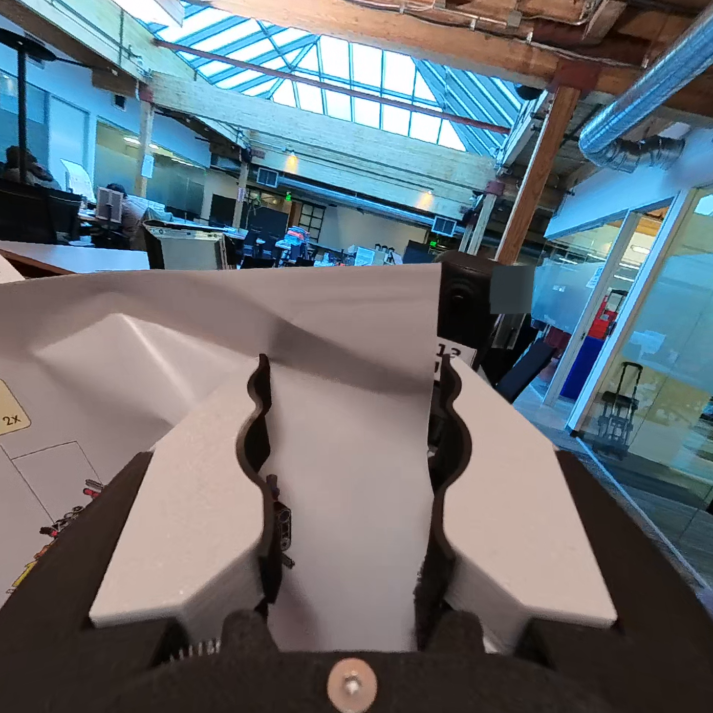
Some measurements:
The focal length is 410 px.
The Euclidean distance from the lifted page @ [343, 440] to the surface at [485, 366] measures 282.3 cm.
The camera depth at the lifted page @ [343, 440] is 13.3 cm.
The camera depth at the surface at [3, 446] is 18.8 cm.
The camera depth at the surface at [411, 564] is 13.2 cm.
